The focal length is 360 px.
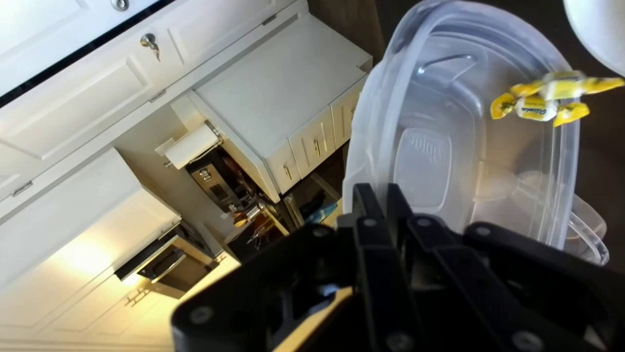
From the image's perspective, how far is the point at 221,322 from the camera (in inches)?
3.27

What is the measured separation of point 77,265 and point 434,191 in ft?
6.44

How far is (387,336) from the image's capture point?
2.74 inches

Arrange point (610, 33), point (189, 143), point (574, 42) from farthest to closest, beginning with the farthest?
1. point (189, 143)
2. point (574, 42)
3. point (610, 33)

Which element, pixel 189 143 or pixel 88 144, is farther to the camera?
pixel 189 143

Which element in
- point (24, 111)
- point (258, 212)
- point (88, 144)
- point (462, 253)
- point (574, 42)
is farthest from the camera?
point (258, 212)

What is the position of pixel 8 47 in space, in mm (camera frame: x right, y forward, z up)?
(-940, 1103, 397)

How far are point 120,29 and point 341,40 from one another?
94.9cm

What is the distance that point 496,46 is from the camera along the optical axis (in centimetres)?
21.1

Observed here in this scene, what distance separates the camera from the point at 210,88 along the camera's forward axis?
170.1 cm

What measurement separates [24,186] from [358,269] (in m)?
1.92

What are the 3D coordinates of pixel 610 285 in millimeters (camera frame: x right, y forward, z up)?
(78, 94, -28)

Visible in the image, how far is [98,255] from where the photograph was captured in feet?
5.79

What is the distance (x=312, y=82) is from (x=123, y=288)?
165.7 cm

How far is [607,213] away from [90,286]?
2.20 meters

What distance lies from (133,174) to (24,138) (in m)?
0.42

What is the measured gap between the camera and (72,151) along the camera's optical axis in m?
1.57

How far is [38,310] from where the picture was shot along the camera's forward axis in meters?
1.77

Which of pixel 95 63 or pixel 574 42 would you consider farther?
pixel 95 63

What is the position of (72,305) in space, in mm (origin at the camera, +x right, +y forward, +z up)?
(-1296, 1916, -688)

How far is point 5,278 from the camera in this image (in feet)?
5.03

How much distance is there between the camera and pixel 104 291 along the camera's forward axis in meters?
2.03

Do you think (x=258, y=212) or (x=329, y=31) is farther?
(x=258, y=212)
